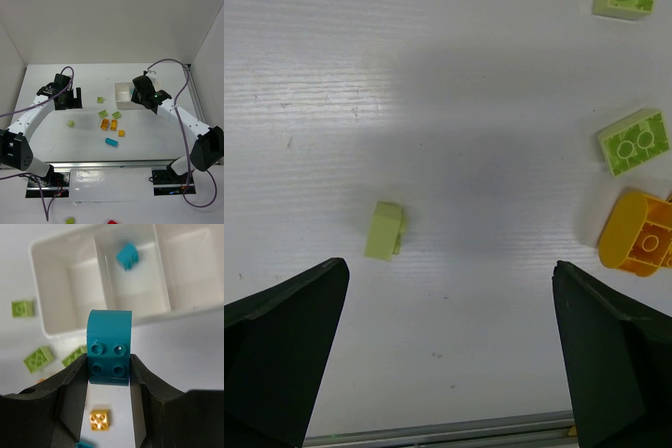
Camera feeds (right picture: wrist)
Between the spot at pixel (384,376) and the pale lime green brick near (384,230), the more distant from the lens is the spot at pixel (384,376).
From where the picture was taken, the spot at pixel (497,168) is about 27 cm away.
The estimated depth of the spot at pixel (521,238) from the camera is 30 cm.
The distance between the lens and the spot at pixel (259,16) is 23 cm.
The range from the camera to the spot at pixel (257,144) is 25 cm.
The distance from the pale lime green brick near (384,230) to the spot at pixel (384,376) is 15 cm.
